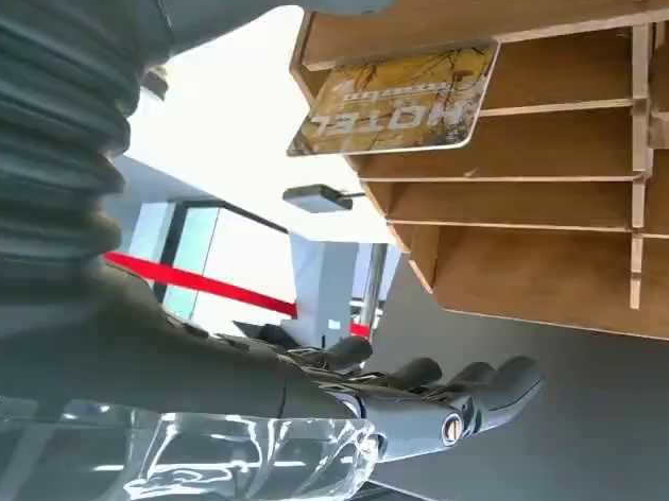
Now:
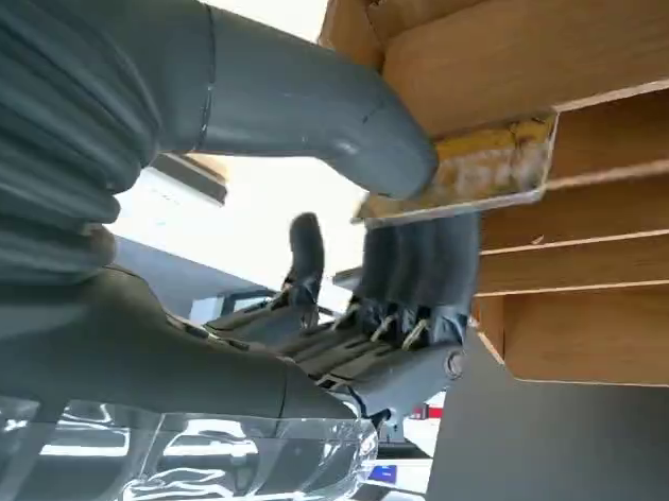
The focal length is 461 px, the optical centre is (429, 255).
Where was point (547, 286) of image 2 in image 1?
[475, 220]
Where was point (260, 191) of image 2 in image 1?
[202, 90]
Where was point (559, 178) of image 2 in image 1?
[492, 111]
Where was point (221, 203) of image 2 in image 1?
[162, 99]
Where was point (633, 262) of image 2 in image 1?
[559, 206]
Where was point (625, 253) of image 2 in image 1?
[554, 196]
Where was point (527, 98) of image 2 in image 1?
[467, 18]
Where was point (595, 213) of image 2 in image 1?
[527, 152]
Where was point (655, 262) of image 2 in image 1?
[580, 208]
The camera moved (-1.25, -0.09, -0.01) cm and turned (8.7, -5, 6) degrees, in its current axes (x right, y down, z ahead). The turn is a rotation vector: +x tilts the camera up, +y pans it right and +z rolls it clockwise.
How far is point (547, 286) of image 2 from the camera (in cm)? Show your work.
Same point in image 1: (475, 220)
Lens distortion: small
With the camera's turn undone = (475, 220) rotated by (-8.7, 5, -6) degrees = (516, 283)
Parallax in x = 516 - 547 = -31 px
Pixels from centre = 516 - 429 = 87 px
Depth = (focal length * move right - pixels from centre * move ahead) / parallax = (461 * (-1.25) - 87 * (-0.01)) / (-31) = (-576.25 - (-0.87)) / (-31) = -575.38 / (-31) = 18.6 cm
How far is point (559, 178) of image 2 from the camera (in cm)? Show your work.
Same point in image 1: (492, 111)
Lens distortion: small
With the camera's turn undone = (492, 111) rotated by (-8.7, 5, -6) degrees = (519, 176)
Parallax in x = 519 - 559 = -40 px
Pixels from centre = 519 - 429 = 90 px
Depth = (focal length * move right - pixels from centre * move ahead) / parallax = (461 * (-1.25) - 90 * (-0.01)) / (-40) = (-576.25 - (-0.9)) / (-40) = -575.35 / (-40) = 14.4 cm
